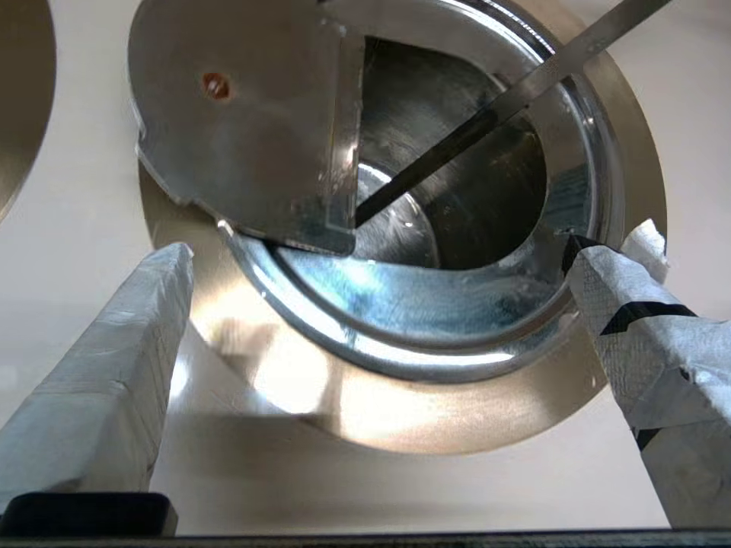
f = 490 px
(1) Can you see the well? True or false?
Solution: True
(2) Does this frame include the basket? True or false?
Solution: False
